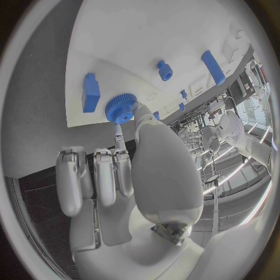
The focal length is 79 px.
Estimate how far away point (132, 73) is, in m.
0.080
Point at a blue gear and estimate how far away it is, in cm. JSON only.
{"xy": [121, 108], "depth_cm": 11.6}
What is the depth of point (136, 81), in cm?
9.7
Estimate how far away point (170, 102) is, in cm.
21.7
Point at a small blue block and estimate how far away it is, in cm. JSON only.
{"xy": [90, 91], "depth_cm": 5.4}
